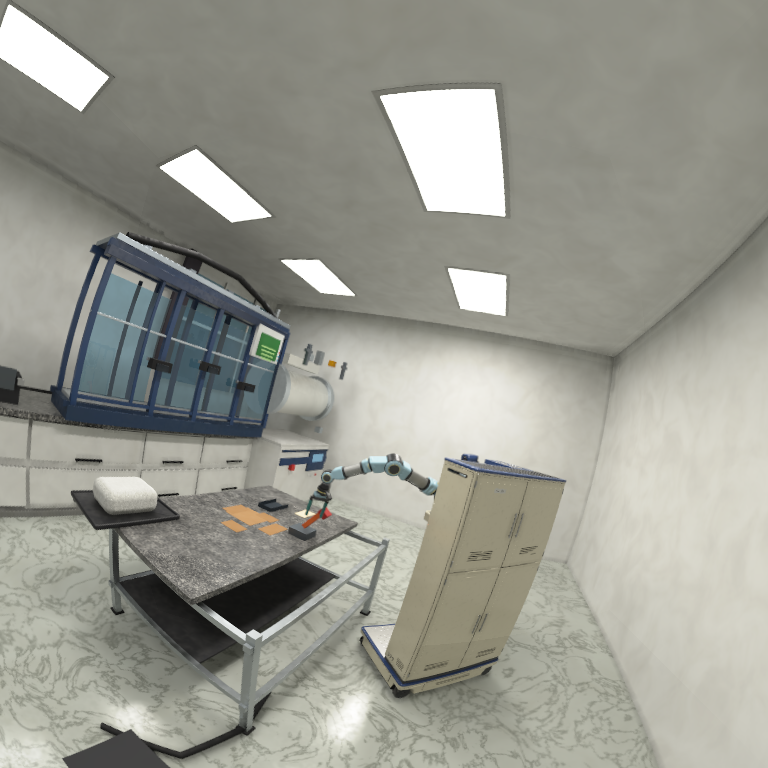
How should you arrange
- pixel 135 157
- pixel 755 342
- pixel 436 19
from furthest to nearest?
pixel 135 157, pixel 755 342, pixel 436 19

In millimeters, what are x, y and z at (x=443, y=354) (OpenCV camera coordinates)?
(928, -460, 5148)

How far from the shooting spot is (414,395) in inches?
204.52

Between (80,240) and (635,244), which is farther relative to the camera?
(80,240)

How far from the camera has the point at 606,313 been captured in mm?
3059

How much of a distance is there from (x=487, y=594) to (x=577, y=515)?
3538 mm

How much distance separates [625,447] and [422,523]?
3113 millimetres

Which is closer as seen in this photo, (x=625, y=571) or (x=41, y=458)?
(x=41, y=458)

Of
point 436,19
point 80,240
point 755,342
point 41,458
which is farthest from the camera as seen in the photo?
point 80,240

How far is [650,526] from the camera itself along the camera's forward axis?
2.050m

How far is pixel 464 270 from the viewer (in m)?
3.214

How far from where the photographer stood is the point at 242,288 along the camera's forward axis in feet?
17.907

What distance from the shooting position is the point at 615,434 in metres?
3.609

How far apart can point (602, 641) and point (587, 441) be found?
2913mm

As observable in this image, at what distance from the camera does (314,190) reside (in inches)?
93.93

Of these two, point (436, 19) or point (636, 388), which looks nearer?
point (436, 19)

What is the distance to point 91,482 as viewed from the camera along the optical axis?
2.066 meters

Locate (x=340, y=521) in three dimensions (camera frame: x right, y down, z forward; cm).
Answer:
(-32.8, 103.8, 236.6)

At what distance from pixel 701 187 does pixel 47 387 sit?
613.9 cm

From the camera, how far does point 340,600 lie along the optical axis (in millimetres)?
2328

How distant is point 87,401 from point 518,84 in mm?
3538

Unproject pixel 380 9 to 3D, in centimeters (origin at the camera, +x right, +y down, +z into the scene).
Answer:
(-1.5, -158.9, 76.9)

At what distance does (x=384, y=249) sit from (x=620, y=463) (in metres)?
3.628
